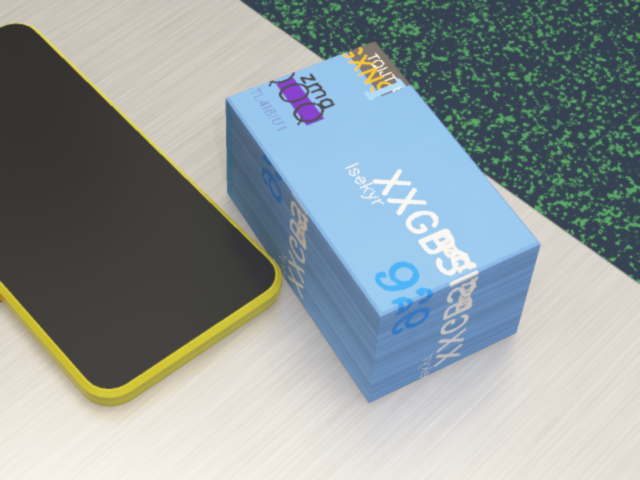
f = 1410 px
(1) The spot at (181, 9) or the phone at (110, 234), which one's closer?
Solution: The phone at (110, 234).
(2) Are the camera and the spot at (359, 194) separated by more than 28 cm? Answer yes or no.
Solution: Yes.
(3) How far apart are the box at (377, 218) and the spot at (366, 81) in real space, point to point?
Solution: Roughly 5.4 cm.
(4) Could you estimate how far the spot at (72, 189) is from the camera?
Solution: Roughly 45.2 cm.
(5) If you stretched a string from the phone at (110, 234) straight to the spot at (103, 137), how long would it be?
Solution: Roughly 4.1 cm.
